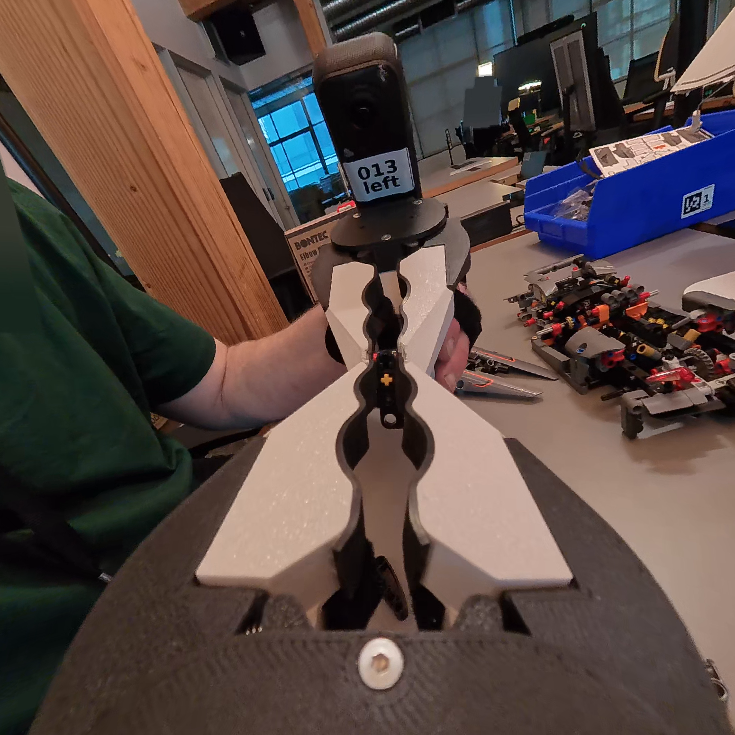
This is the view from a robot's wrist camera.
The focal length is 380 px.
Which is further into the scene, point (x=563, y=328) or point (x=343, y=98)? point (x=563, y=328)
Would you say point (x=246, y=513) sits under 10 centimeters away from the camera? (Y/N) Y
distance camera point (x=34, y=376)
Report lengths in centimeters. 27.6
